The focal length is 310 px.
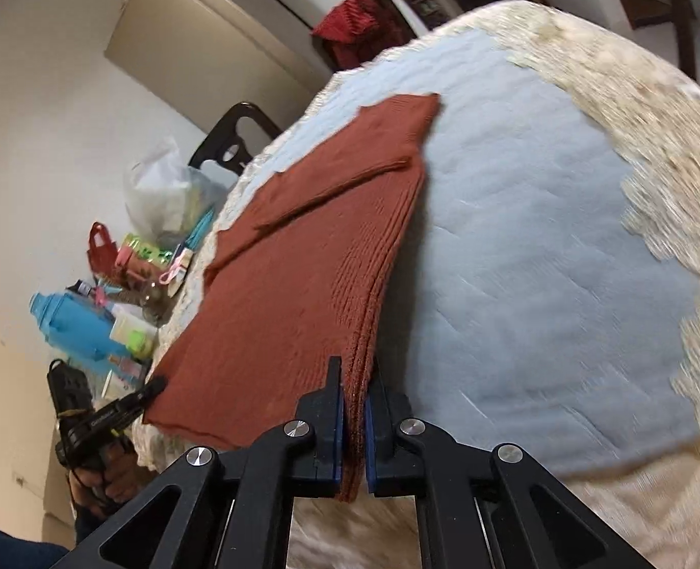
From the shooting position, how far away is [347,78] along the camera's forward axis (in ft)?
1.844

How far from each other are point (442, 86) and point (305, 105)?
1038mm

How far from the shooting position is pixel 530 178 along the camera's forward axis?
15.0 centimetres

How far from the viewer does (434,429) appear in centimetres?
7.6

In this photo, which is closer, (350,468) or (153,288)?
(350,468)

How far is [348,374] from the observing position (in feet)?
0.363

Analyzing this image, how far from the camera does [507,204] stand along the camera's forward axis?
15.4 centimetres

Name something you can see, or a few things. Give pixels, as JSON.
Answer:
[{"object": "blue jug", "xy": [76, 328]}]

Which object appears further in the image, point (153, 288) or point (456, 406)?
point (153, 288)

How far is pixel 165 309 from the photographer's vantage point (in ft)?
2.268

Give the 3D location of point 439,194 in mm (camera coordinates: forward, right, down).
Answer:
(197, 59, -60)

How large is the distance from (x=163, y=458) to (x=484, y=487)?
0.369 meters

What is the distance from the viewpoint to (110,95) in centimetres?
90.6

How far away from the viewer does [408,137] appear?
0.243m

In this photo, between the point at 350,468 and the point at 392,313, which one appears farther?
the point at 392,313

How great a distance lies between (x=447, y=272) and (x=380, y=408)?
0.310 feet

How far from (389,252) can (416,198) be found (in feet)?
0.211

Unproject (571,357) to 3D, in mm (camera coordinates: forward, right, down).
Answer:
(96, 84, 27)
